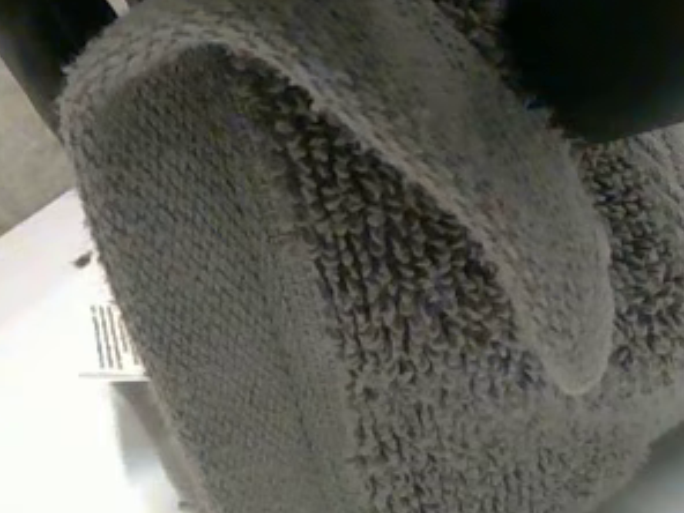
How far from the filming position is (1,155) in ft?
1.969

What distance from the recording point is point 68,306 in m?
0.452

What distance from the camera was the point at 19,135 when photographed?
60.0cm

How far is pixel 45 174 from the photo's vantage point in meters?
0.614
